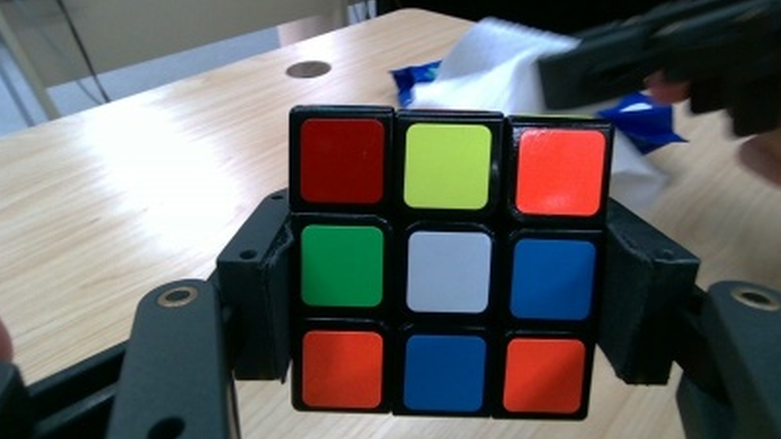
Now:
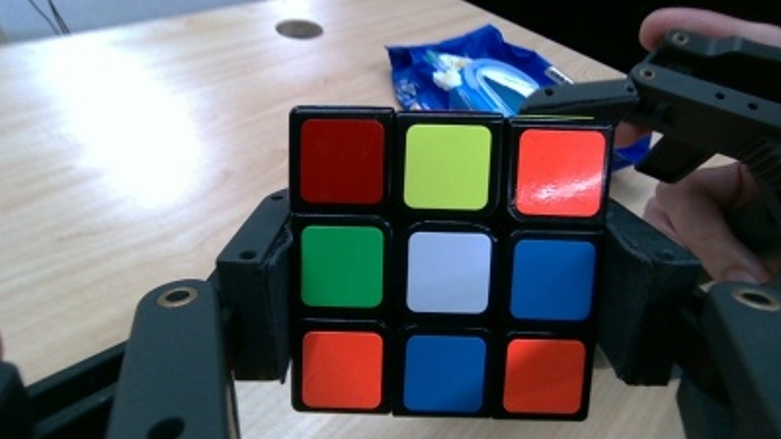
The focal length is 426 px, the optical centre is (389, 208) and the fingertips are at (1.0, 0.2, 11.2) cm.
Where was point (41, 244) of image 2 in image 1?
[68, 292]
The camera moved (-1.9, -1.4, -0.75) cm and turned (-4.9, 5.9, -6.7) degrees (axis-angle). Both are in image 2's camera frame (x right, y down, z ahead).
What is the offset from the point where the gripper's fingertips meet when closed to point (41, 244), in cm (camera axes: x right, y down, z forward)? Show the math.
Match in image 1: (68, 292)
Lens distortion: small
With the camera's turn undone = (68, 292) rotated by (4.9, -5.9, 6.7) degrees = (-9, 217)
Shift in x = -9 - 41 = -50 px
Pixels from centre = -9 - 389 = -398 px
Depth = (focal length * move right - pixels from centre * move ahead) / shift = (426 * (-1.9) - (-398) * (-0.75)) / (-50) = (-809.4 - 298.5) / (-50) = -1107.9 / (-50) = 22.2 cm
Right of the camera: about -18.4 cm
Down from the camera: about 1.9 cm
From the fingertips = (right, down, depth) - fingertips = (-18.4, 1.9, 22.2) - (1.0, 0.2, 11.2) = (-19.4, 1.7, 11.0) cm
If I closed now, would that point be between the fingertips? no
